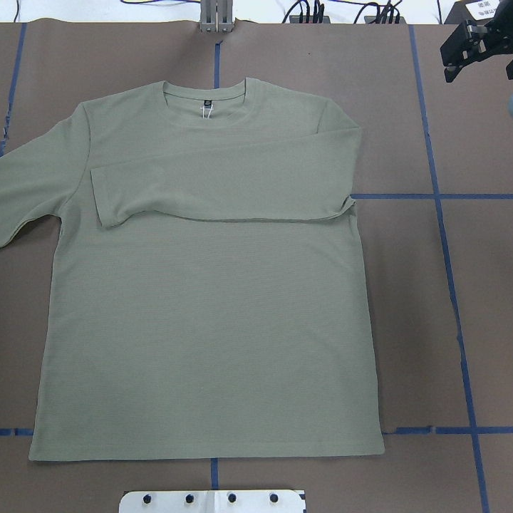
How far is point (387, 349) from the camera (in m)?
0.801
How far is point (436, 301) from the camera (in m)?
0.830
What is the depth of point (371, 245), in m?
0.865
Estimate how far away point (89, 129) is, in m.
0.935
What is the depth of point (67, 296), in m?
0.826
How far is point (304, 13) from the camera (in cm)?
114.3
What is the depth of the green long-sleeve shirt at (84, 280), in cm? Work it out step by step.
Actual size ≈ 63.5 cm
Opposite edges: (80, 102), (87, 459)
Size in pixels = √((87 − 80)² + (459 − 102)²) = 357 px
Focal length ≈ 500 px
Distance = focal length × actual size / size in pixels = 500 × 63.5 / 357 = 88.9 cm
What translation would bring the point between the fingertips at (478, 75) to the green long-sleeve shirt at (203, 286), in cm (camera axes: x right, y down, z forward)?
-40.2, 31.1, 11.6
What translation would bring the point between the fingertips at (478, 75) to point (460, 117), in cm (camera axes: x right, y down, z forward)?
9.0, -0.7, 24.8
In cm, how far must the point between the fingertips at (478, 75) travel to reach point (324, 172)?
28.6
